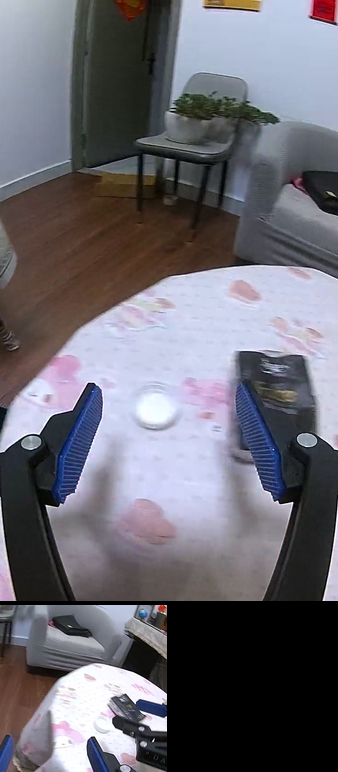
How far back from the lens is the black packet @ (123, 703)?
about 29.8 cm
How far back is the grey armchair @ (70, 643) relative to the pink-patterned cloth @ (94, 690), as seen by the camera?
about 72.9 cm
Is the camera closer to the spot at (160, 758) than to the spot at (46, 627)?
yes
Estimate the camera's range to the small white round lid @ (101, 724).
about 24.7 cm
